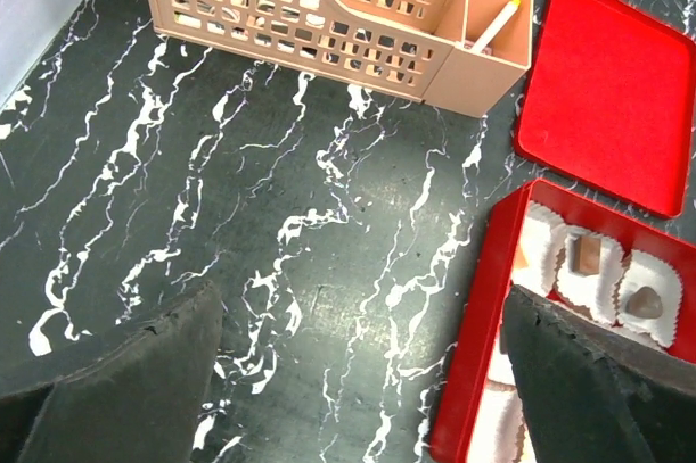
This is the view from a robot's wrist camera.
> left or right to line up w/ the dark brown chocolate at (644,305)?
right
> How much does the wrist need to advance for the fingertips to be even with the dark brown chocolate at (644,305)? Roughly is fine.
16 cm
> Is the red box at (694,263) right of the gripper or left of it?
right
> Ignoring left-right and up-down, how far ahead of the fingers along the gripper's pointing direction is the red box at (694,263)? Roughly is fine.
19 cm
